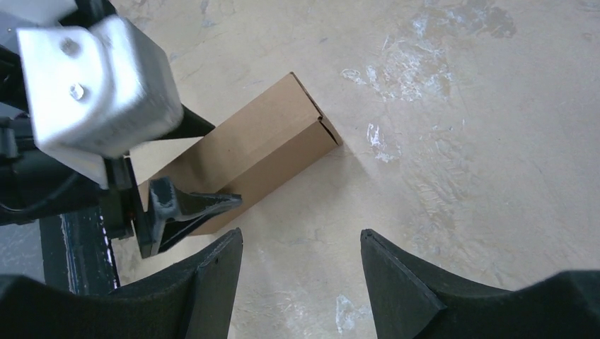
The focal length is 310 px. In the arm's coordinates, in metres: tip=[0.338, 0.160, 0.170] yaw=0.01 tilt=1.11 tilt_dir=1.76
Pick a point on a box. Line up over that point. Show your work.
Box: at (278, 135)
Where the gripper would land: (358, 242)
Offset right in the picture ≈ -0.044 m
Offset up in the picture ≈ 0.079 m
Picture right, in the arm's axes = (cos(yaw), sin(yaw)) = (cos(0.01), sin(0.01)) = (1.000, 0.010)
Picture up, in the arm's axes = (-sin(yaw), cos(yaw)) = (-0.010, 1.000)
Move = offset right × picture right + offset up × picture up = -0.044 × (1.000, 0.010) + 0.079 × (-0.010, 1.000) = (-0.045, 0.079) m
Goal = tip + move = (0.338, 0.160) + (-0.045, 0.079) = (0.293, 0.239) m
Length of the move = √((-0.045)² + 0.079²) = 0.091 m
Already lined up (within 0.02 m)? 0.091 ≥ 0.02, so no
